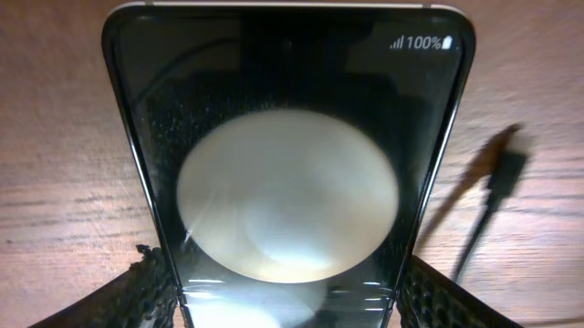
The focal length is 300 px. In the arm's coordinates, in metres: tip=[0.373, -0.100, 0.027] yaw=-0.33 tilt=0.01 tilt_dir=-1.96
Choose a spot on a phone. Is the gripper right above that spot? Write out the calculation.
Phone: at (331, 76)
Going straight down, the gripper lands at: (289, 269)
Error right in the image ≈ 0.008 m
Error up in the image ≈ 0.062 m
Image right, in the arm's axes = (cos(yaw), sin(yaw)) = (cos(-0.33), sin(-0.33)) = (0.946, -0.324)
Image up, in the arm's axes = (-sin(yaw), cos(yaw)) = (0.324, 0.946)
Move = error right * image right + error up * image up = 0.008 * (0.946, -0.324) + 0.062 * (0.324, 0.946) = (0.028, 0.056) m
Goal = tip + move = (0.373, -0.100) + (0.028, 0.056) = (0.401, -0.044) m
Length of the move = sqrt(0.028^2 + 0.056^2) = 0.063 m
Lined up (within 0.02 m)? 0.063 >= 0.02, so no
